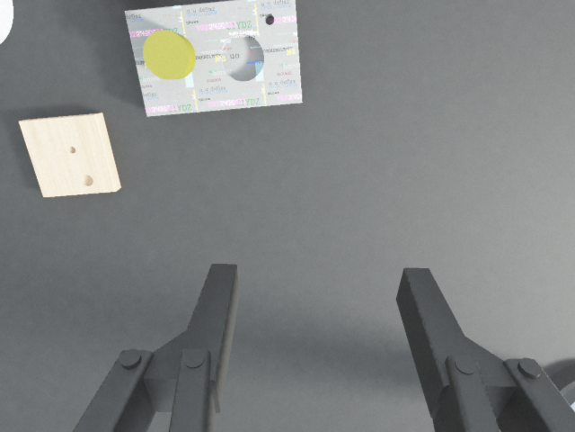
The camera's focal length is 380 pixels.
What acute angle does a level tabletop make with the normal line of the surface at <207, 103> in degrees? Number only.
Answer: 90
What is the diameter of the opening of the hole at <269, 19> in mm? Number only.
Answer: 7
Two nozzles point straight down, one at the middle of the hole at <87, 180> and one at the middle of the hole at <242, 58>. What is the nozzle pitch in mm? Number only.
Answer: 161
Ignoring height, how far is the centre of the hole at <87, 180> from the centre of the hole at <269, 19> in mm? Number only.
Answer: 191
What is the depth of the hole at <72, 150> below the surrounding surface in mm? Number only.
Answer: 4
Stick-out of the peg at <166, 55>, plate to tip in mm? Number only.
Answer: 20
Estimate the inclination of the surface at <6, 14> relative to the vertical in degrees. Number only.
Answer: 5
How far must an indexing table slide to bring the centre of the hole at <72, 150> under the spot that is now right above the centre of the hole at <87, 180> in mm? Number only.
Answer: 26
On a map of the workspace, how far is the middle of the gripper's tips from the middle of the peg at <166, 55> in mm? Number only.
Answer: 116
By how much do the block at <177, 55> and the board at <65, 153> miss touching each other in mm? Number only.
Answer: 43
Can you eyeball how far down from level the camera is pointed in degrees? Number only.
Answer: 69
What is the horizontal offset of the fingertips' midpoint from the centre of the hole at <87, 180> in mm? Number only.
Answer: 175
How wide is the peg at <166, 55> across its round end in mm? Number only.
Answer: 30
